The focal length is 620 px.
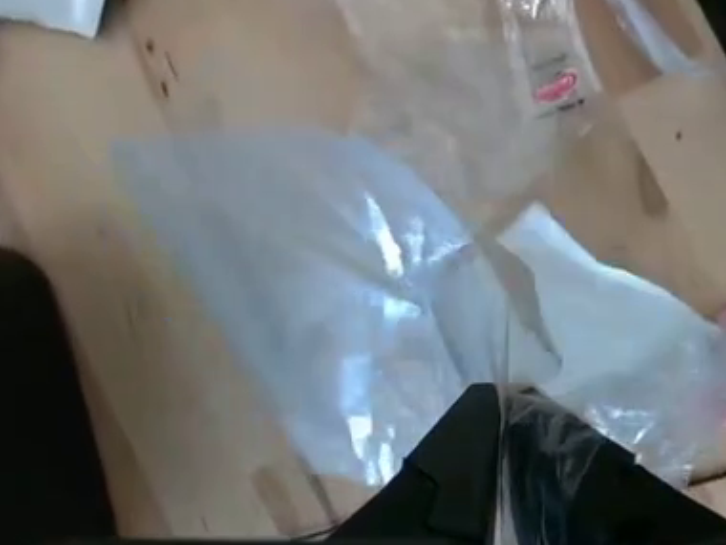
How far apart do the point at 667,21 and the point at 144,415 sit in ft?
0.967

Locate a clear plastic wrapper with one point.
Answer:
(348, 282)

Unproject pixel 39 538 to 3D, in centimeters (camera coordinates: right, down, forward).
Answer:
(-12.2, 10.1, 24.7)

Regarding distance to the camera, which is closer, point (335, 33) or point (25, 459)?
point (25, 459)

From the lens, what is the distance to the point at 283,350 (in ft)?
0.935

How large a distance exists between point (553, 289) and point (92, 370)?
0.213 metres

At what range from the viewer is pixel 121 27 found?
31.0 centimetres

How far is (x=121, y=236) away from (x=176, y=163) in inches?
1.66

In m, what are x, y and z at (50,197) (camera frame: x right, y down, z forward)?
(-0.144, -0.034, 0.311)

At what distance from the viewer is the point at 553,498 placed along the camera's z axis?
0.070 m

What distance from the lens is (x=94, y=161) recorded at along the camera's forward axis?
308mm

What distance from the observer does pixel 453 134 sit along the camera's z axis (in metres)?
0.277

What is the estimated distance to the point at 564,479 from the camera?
67 mm

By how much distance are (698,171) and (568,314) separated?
0.085m

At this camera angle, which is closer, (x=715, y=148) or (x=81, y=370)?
(x=715, y=148)

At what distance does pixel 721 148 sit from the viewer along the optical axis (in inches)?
10.01

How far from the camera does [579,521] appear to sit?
6.0cm

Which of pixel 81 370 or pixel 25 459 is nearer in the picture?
pixel 25 459
